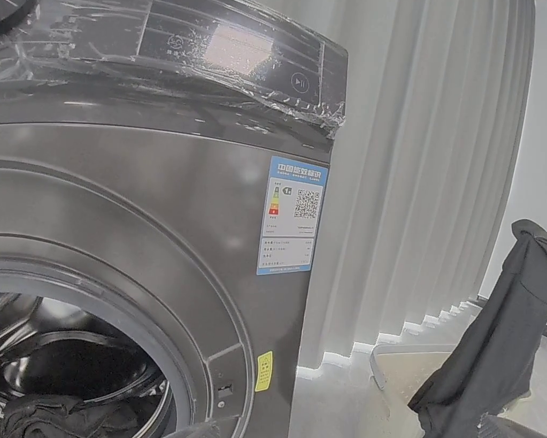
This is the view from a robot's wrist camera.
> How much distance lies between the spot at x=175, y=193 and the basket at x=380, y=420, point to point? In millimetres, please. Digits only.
569
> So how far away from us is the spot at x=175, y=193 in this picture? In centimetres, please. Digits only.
21
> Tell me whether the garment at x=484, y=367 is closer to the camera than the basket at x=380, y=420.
yes
